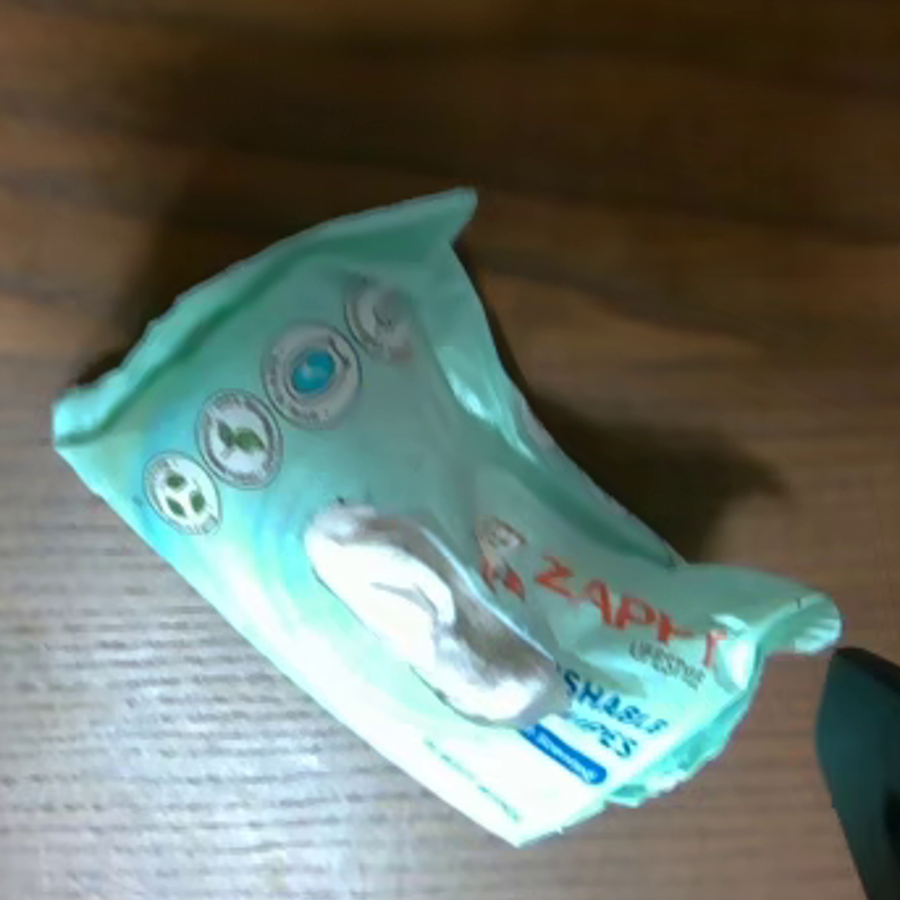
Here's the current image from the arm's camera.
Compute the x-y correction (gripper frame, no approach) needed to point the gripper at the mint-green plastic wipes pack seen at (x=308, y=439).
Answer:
0.008 meters to the left; 0.021 meters up.
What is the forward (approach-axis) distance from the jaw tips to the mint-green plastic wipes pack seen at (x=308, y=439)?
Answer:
Approx. 0.037 meters.
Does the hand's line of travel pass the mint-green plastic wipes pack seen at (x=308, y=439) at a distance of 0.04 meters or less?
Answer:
Yes.
